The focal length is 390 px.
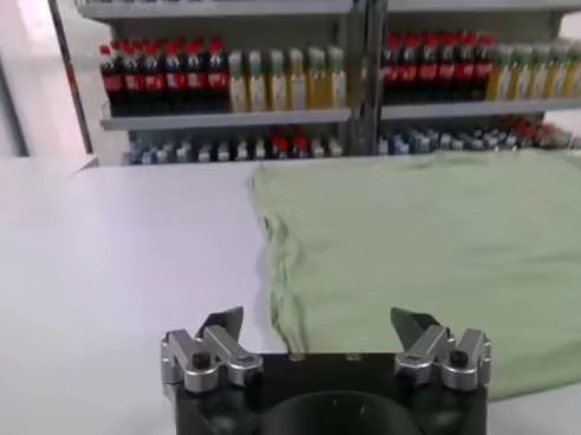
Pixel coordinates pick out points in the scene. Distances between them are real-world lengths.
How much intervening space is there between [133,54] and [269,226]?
3.844 feet

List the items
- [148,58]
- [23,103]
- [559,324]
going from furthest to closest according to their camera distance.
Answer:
[23,103] → [148,58] → [559,324]

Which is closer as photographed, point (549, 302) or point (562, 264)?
point (549, 302)

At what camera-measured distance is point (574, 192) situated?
1.668 ft

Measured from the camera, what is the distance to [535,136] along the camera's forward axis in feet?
5.017

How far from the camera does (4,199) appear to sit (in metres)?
0.542

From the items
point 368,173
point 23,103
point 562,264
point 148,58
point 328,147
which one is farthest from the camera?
point 23,103

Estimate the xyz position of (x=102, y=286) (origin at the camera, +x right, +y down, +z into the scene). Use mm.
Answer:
(-169, 62, 350)

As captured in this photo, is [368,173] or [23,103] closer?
[368,173]

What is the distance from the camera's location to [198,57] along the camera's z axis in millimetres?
1345

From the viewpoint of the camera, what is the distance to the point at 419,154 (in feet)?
4.940

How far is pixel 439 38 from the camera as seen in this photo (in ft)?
4.777

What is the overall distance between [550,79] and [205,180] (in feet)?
4.794

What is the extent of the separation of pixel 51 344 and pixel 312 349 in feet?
0.633

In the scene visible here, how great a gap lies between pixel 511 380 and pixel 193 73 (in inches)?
52.89

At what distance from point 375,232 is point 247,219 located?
15.0 cm

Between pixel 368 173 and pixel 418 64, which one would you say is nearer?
pixel 368 173

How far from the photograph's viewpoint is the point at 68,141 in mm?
2096

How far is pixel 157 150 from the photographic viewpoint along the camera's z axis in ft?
4.915

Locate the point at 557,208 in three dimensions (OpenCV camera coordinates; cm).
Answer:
(32.4, -1.1, 46.6)

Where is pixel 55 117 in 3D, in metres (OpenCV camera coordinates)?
(-1.241, -0.526, 2.061)

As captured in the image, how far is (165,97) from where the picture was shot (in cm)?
139.0

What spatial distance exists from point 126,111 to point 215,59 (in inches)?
14.57
